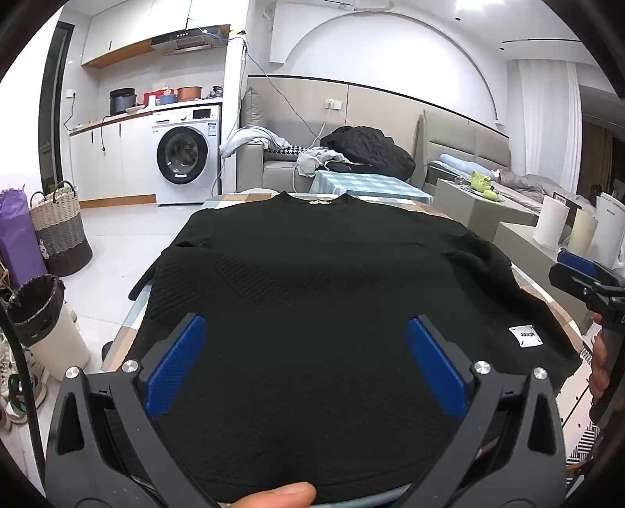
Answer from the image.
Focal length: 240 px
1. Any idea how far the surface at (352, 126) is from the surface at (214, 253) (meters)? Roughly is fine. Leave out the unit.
2.7
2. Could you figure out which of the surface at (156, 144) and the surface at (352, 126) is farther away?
surface at (352, 126)
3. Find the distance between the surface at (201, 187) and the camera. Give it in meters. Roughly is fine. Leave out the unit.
2.2
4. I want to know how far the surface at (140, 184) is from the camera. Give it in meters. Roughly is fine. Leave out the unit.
2.1
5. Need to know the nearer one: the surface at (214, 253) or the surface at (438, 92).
surface at (214, 253)
